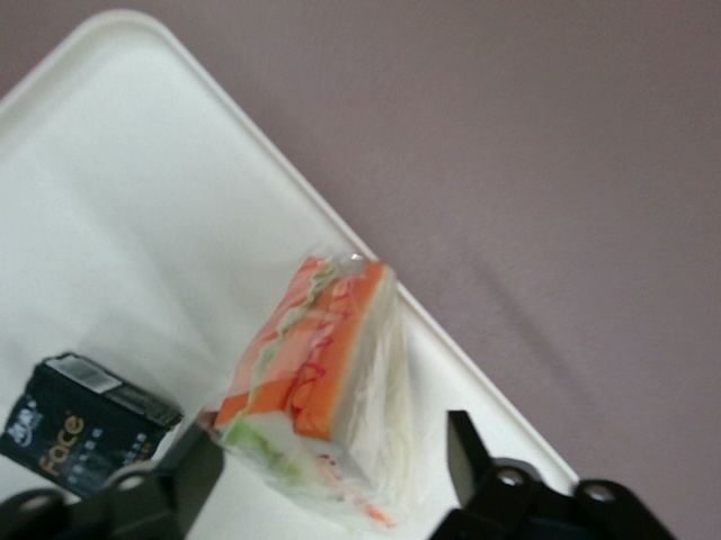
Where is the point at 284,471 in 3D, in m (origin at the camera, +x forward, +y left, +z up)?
(0.139, 0.026, -0.065)

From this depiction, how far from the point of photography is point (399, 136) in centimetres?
23.9

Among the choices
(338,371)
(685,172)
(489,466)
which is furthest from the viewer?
(685,172)

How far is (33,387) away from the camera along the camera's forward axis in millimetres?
212

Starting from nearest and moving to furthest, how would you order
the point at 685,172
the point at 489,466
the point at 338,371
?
the point at 489,466
the point at 338,371
the point at 685,172

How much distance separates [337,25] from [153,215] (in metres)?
0.147

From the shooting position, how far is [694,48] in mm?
237

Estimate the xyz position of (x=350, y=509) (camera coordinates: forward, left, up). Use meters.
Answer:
(0.181, 0.006, -0.100)

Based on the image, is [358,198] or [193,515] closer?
[193,515]

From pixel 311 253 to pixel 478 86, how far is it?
5.14 inches

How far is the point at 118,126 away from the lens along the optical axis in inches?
9.43

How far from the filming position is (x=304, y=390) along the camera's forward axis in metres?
0.127

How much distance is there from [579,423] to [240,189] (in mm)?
229

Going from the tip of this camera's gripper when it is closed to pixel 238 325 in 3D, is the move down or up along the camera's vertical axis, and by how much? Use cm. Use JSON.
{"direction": "up", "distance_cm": 2.3}

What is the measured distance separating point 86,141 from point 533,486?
0.269 meters

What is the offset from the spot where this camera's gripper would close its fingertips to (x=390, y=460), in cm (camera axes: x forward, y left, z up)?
(3.2, -2.0, -2.9)

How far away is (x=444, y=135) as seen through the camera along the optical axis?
239mm

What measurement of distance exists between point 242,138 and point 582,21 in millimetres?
199

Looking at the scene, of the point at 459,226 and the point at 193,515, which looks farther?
the point at 459,226

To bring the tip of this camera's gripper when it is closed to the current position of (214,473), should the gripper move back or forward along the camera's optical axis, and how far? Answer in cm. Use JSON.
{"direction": "back", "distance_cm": 2.0}

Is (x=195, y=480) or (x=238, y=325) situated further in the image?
(x=238, y=325)

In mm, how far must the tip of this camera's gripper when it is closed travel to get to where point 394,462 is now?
60

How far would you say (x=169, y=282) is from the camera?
0.787 ft

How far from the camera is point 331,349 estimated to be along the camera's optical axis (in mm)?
144

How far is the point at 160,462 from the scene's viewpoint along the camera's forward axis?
0.110 meters

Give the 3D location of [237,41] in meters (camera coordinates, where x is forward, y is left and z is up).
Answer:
(0.240, 0.071, 0.128)

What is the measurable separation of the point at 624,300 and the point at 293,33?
0.237 metres
